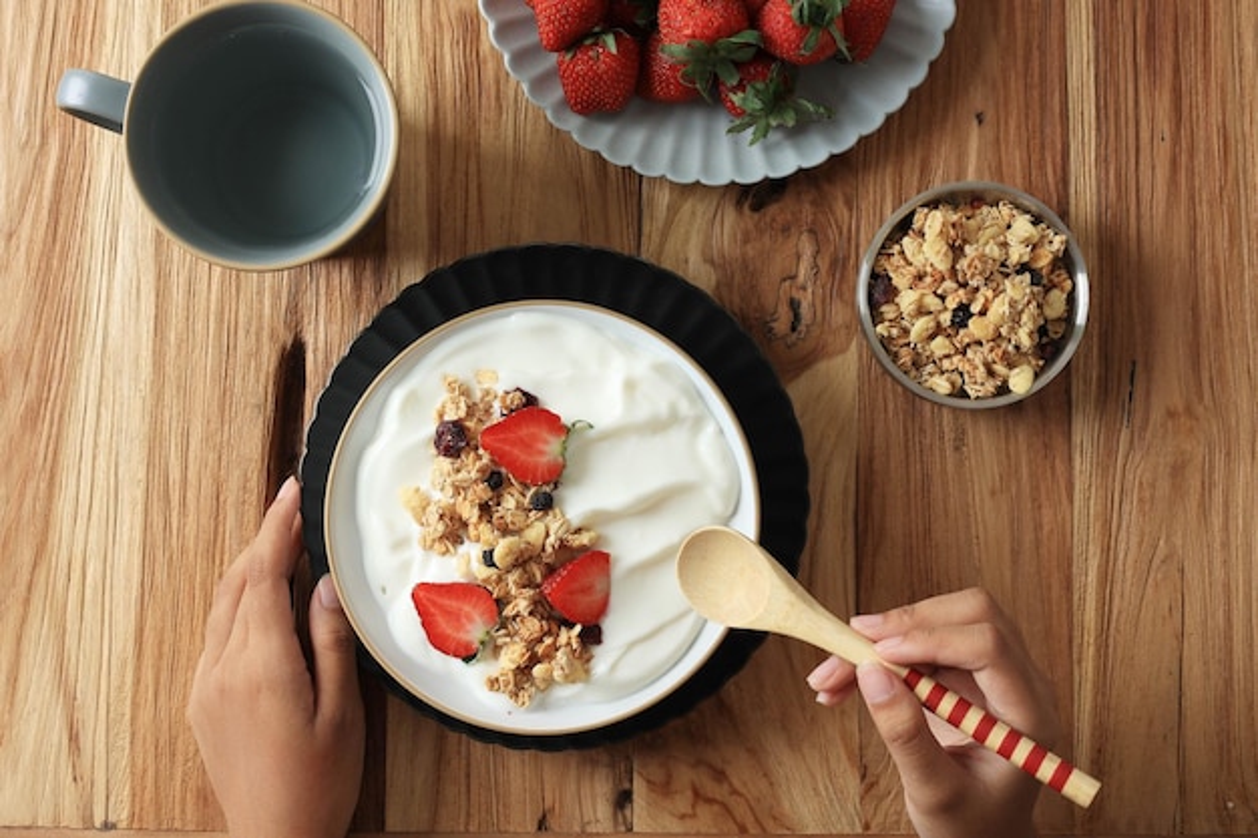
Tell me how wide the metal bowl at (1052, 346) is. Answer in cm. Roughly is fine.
Roughly 8 cm.
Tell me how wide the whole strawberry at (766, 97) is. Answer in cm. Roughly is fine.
Roughly 3 cm.
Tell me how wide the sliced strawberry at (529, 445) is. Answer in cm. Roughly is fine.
Roughly 3 cm.
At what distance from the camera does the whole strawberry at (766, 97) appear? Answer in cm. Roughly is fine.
Roughly 61 cm.
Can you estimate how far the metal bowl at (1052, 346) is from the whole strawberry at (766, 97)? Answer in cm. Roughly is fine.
Roughly 13 cm.
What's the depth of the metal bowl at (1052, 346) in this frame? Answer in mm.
Roughly 628 mm.
